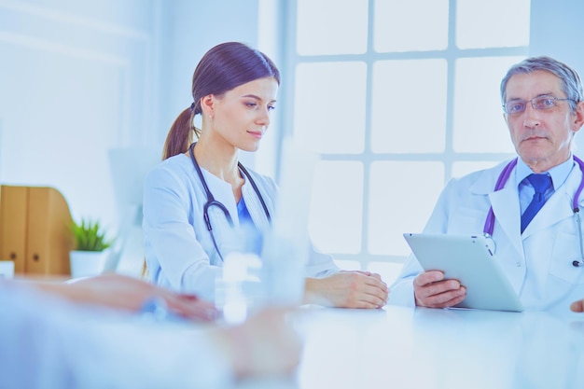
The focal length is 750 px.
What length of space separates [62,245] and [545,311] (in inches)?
98.9

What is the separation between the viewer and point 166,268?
1783 millimetres

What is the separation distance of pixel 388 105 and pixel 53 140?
1.88 metres

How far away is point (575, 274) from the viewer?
2.24 metres

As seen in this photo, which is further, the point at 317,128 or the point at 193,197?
the point at 317,128

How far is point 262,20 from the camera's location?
13.9 feet

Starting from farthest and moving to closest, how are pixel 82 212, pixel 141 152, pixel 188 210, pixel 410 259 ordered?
1. pixel 82 212
2. pixel 141 152
3. pixel 410 259
4. pixel 188 210

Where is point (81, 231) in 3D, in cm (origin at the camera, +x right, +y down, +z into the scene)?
(-107, 19, 380)

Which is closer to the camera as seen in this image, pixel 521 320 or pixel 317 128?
pixel 521 320

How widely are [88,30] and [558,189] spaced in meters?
2.82

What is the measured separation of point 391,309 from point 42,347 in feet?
5.08

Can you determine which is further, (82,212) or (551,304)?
(82,212)

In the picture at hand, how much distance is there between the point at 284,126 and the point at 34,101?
1420 millimetres

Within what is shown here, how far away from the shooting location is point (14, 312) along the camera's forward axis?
321mm

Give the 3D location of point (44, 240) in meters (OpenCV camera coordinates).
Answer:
(-1.22, 0.22, 3.66)

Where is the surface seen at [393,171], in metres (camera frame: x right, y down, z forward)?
(0.58, -0.13, 4.29)

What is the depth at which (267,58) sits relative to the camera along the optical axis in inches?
83.8

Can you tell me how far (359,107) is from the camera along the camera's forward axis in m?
4.37

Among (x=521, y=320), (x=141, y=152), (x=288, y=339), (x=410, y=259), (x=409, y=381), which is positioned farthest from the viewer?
(x=141, y=152)

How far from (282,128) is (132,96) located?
3.00ft

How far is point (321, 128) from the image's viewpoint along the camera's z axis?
444 centimetres

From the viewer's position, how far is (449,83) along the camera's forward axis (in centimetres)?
417

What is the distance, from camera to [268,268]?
15.9 inches
